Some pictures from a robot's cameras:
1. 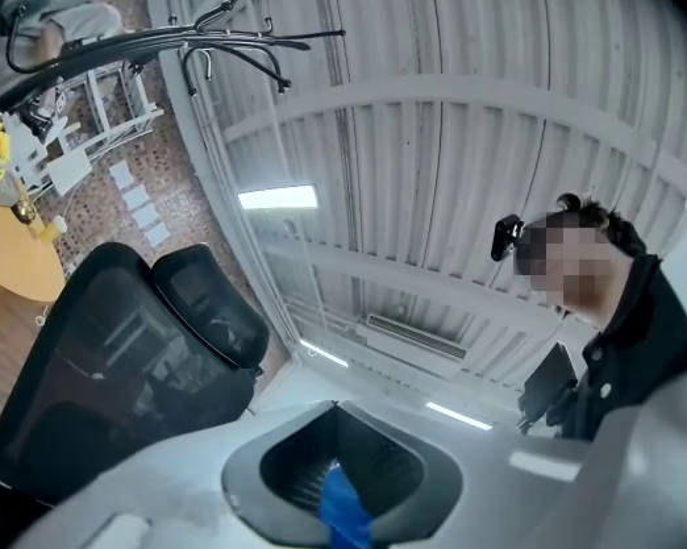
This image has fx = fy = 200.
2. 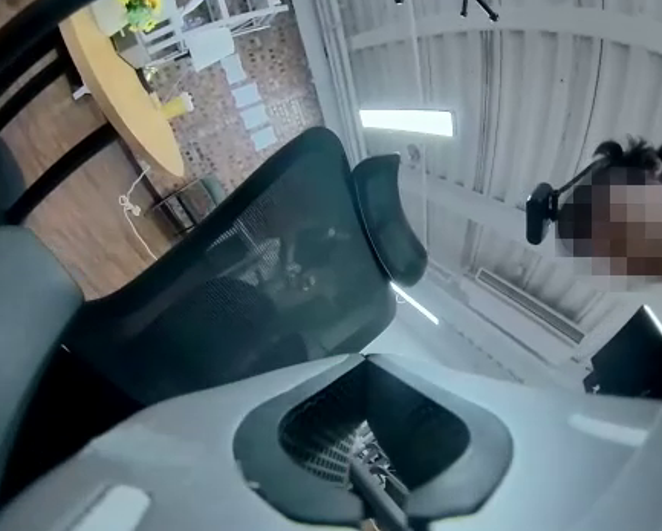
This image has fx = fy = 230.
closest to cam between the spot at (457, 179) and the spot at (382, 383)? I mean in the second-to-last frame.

the spot at (457, 179)

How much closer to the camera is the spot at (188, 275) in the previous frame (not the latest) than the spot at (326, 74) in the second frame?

1.82 m

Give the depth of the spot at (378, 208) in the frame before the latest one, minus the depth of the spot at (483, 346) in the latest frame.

-1.02 m

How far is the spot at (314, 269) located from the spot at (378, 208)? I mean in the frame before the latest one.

1.31 m

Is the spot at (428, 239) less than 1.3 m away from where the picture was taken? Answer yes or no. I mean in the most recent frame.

no

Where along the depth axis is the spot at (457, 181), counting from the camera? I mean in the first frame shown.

1.44 m

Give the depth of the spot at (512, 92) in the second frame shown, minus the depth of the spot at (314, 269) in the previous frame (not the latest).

-1.71 m

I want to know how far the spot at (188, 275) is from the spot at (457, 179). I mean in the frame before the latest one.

1.81 m

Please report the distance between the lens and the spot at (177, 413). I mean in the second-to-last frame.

0.29 m

